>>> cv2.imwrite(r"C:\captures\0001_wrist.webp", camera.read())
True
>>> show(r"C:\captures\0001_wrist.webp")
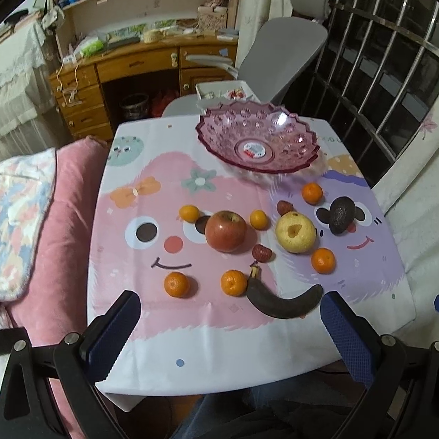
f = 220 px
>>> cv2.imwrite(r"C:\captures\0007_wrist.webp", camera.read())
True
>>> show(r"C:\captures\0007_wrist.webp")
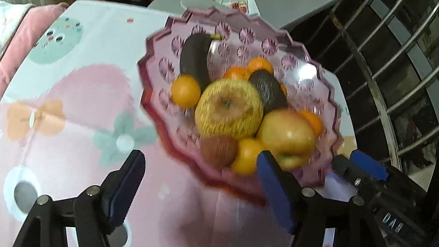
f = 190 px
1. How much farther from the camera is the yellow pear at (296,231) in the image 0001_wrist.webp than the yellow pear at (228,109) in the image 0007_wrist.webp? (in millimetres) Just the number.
177
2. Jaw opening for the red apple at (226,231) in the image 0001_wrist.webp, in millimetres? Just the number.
65
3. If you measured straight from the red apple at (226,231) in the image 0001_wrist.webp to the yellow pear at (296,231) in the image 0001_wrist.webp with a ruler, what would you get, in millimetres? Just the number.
118
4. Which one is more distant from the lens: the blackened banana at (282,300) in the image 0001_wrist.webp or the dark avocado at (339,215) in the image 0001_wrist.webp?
dark avocado
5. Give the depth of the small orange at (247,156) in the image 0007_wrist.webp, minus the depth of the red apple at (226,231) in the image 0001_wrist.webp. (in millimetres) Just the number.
-169
